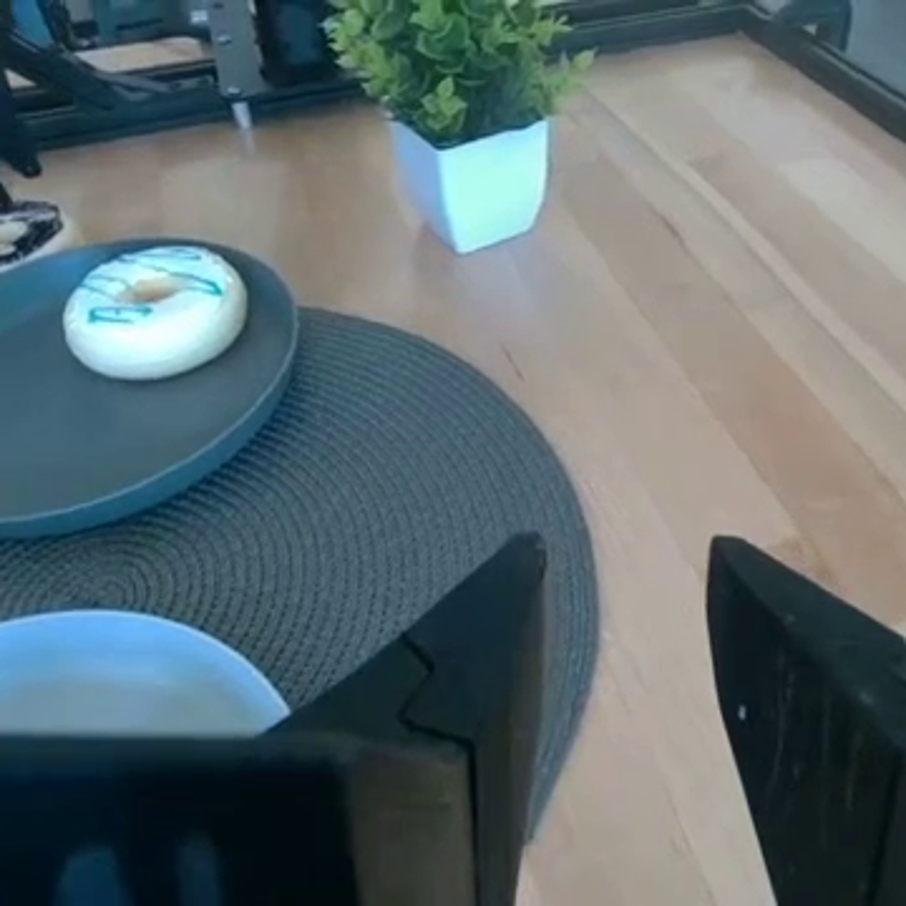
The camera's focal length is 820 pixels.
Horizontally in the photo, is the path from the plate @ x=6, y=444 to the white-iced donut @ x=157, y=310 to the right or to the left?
right
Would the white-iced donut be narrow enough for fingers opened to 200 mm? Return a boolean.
true
